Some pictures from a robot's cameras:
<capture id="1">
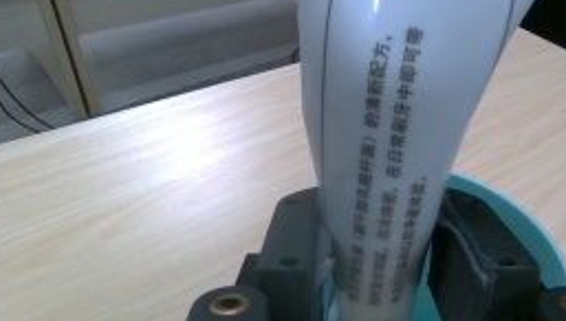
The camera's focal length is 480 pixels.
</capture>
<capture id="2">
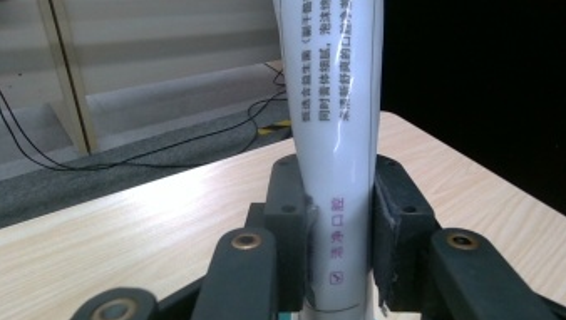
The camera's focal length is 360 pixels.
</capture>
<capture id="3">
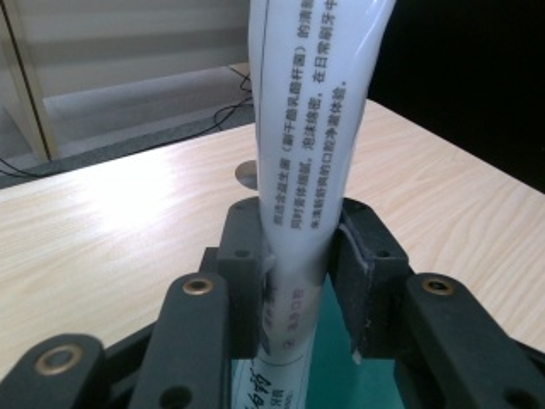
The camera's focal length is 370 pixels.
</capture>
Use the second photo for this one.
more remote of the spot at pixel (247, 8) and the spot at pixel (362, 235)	the spot at pixel (247, 8)
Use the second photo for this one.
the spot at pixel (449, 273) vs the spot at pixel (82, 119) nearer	the spot at pixel (449, 273)
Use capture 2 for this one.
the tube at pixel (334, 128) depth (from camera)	8 centimeters
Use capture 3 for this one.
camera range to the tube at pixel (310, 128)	7 centimeters
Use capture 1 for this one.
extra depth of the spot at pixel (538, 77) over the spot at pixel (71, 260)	17 centimeters
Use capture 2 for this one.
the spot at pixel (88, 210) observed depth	33 centimeters
